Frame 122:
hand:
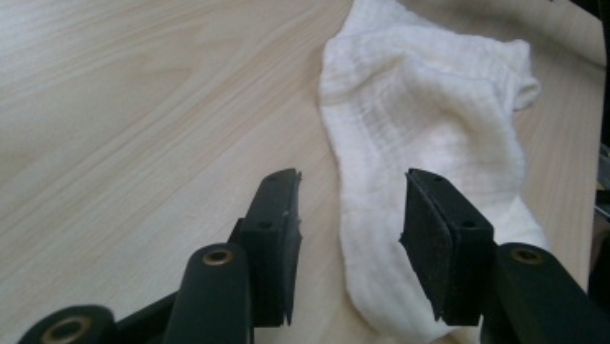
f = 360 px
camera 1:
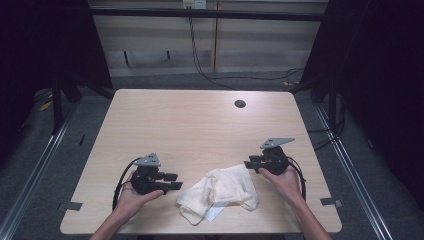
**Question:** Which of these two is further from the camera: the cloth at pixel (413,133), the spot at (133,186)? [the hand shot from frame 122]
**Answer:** the cloth at pixel (413,133)

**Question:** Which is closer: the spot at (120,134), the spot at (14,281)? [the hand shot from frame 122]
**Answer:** the spot at (14,281)

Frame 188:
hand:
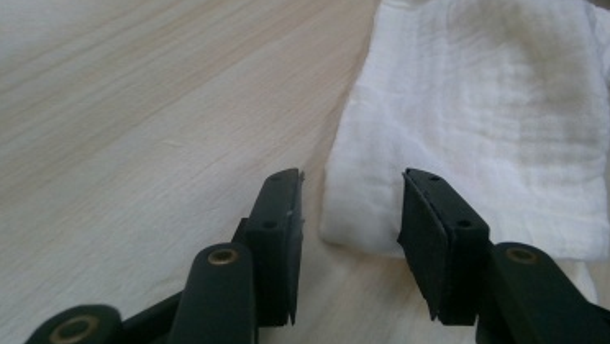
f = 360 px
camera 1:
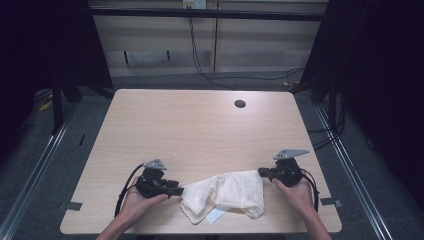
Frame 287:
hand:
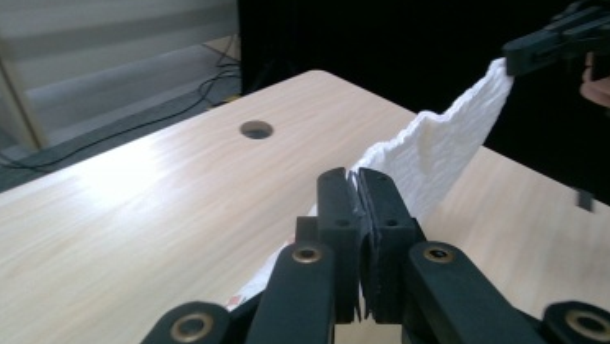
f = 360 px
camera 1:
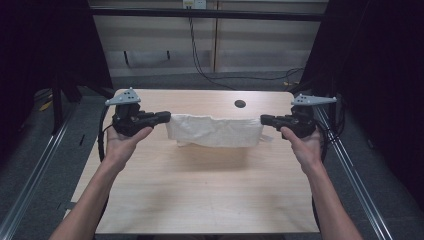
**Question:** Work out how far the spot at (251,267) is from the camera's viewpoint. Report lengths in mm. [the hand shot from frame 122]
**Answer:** 73 millimeters

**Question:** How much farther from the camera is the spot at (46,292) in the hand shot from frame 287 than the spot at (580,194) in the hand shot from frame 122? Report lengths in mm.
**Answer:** 85 millimeters

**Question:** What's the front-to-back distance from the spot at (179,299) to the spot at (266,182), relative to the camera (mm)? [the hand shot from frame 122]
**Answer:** 37 millimeters

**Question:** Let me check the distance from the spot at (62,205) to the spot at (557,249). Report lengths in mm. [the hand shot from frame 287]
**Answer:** 562 millimeters

